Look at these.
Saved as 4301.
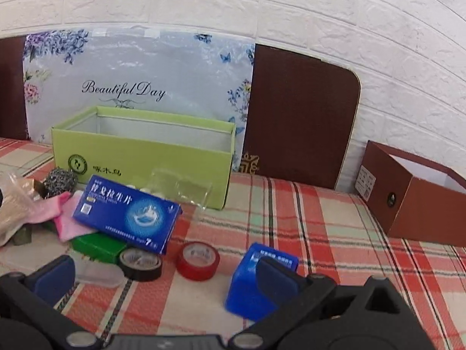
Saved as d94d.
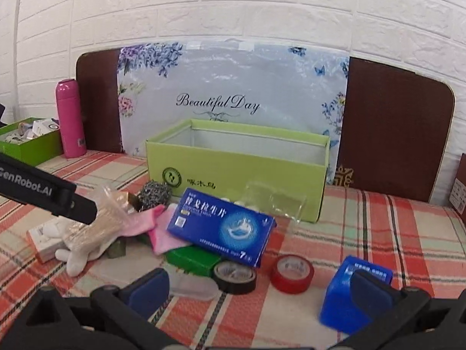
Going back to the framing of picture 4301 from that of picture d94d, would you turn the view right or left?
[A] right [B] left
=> A
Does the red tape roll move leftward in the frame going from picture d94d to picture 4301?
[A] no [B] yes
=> B
